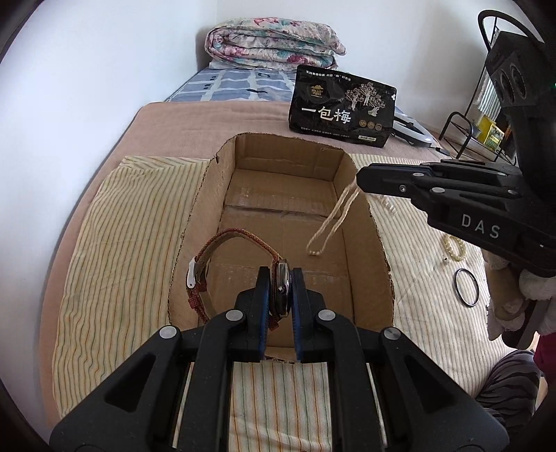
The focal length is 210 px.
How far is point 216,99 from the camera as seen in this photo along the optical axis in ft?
1.815

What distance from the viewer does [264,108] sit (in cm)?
49.4

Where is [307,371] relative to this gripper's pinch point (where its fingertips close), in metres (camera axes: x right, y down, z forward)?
(0.026, 0.105, 0.030)

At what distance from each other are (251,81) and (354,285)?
0.829 metres

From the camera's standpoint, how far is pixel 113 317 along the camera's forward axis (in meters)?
0.157

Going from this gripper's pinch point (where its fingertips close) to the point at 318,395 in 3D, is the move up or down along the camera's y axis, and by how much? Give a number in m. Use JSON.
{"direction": "down", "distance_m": 0.126}

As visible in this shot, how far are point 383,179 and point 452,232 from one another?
6.2 cm

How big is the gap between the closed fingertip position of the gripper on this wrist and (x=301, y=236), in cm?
12.5

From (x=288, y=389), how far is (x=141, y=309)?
16.2 cm

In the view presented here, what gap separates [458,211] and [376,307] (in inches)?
4.95

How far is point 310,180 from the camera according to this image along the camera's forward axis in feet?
1.043

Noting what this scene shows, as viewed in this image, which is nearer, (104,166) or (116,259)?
(116,259)

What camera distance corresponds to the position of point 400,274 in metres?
0.236

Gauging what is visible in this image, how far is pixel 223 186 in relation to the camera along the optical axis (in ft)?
0.871

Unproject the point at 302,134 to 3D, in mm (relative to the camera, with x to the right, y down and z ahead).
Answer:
(50, -180, 429)

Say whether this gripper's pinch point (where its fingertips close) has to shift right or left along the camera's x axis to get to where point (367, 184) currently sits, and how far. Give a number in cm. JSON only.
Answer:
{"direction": "right", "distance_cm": 6.2}

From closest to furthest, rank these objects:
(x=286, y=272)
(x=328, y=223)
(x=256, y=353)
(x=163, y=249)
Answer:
(x=256, y=353)
(x=286, y=272)
(x=163, y=249)
(x=328, y=223)

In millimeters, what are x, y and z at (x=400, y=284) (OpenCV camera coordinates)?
(152, 81, 227)

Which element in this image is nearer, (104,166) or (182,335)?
(182,335)

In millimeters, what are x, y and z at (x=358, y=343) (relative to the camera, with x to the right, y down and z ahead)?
(27, 42, 61)

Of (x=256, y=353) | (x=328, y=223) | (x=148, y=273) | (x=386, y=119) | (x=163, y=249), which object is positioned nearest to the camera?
(x=256, y=353)

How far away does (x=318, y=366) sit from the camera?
0.164 m

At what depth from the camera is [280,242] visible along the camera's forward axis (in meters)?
0.243

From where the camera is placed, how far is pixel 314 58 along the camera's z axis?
911 millimetres

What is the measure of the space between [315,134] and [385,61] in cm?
158.0

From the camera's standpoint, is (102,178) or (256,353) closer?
(256,353)

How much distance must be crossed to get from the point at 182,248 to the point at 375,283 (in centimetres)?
17.2
